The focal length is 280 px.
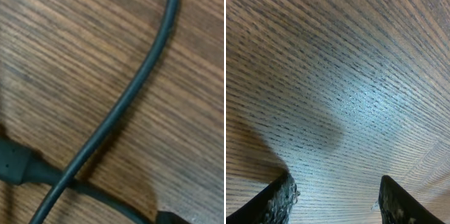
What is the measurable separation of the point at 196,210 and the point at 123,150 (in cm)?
3.5

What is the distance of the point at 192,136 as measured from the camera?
106 mm

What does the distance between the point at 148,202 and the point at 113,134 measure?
0.094 ft

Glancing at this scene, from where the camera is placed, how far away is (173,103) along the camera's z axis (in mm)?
105

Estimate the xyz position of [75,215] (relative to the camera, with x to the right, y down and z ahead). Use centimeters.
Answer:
(-1.4, 3.9, 10.2)

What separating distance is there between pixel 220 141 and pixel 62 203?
0.062 m

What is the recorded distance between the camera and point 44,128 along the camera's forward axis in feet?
0.324

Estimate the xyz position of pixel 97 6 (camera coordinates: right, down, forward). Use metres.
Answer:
(-0.006, -0.037, 0.100)

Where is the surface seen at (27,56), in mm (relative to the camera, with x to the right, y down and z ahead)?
(-31, -20, 97)

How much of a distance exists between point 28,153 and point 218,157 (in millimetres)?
69

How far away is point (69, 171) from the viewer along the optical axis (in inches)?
3.87

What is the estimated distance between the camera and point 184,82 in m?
0.105

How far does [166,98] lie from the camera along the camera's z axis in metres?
0.104

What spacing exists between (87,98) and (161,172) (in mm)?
38

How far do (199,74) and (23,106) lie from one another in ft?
0.209

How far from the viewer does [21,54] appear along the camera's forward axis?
0.317 feet

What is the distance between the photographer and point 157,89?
104 millimetres

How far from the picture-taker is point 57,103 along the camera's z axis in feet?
0.325
